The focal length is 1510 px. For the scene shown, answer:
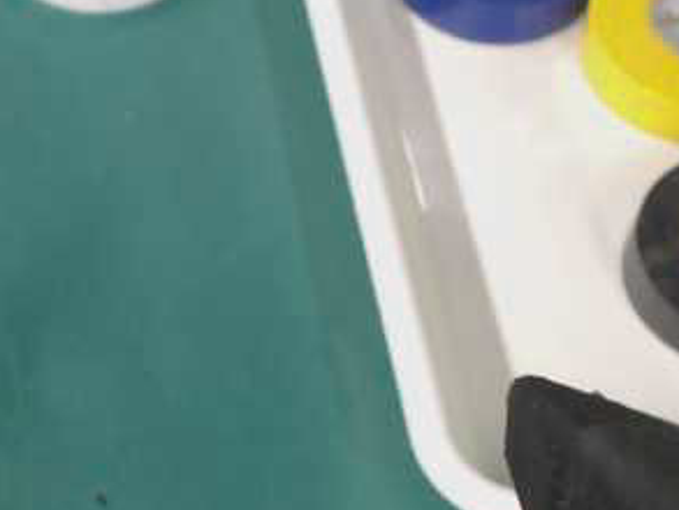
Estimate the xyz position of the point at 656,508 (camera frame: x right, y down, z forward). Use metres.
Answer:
(0.022, 0.018, 0.105)

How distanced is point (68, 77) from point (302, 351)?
129 millimetres

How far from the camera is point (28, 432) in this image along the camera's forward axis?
430 millimetres

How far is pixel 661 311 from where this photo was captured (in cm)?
44.2

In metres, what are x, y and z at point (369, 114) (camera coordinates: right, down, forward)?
(0.009, -0.041, 0.451)

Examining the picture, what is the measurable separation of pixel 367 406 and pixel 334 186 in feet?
0.259

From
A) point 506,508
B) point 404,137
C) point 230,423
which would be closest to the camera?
point 506,508

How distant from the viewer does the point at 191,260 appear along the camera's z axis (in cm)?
46.4

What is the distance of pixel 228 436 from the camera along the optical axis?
1.417ft

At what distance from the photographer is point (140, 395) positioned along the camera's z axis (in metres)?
0.438

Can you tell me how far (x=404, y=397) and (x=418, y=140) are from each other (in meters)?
0.123

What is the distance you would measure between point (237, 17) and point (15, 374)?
152 mm

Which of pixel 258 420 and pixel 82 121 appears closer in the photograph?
pixel 258 420

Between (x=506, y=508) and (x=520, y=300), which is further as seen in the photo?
(x=520, y=300)

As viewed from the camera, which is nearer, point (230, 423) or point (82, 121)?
point (230, 423)

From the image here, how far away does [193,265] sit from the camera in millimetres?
463

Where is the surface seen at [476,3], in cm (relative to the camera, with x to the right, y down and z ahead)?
(4.4, -8.1, 49.9)

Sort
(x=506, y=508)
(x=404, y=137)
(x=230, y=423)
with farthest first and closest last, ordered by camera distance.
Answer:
(x=404, y=137)
(x=230, y=423)
(x=506, y=508)

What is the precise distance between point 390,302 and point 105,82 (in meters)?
0.146

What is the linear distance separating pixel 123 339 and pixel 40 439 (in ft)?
0.132

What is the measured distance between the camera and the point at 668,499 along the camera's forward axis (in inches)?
4.12

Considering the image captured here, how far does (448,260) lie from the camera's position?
0.465 m

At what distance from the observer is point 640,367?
448 millimetres
